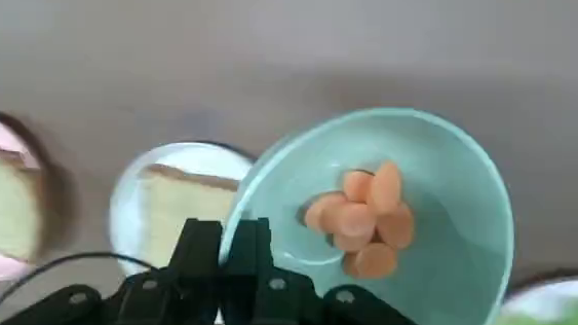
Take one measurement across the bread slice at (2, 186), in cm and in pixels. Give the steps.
Actual size ≈ 11.2 cm
Edges: (2, 149), (3, 254)
Size in the image = √((3 − 2)² + (254 − 149)²) = 105 px
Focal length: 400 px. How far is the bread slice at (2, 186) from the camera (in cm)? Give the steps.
Depth = focal length × actual size / size in the image = 400 × 11.2 / 105 = 42.7 cm
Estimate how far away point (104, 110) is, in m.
0.41
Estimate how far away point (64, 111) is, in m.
0.42
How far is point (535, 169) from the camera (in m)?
0.32
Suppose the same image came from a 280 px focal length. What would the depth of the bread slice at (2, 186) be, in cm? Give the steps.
Depth = focal length × actual size / size in the image = 280 × 11.2 / 105 = 29.9 cm
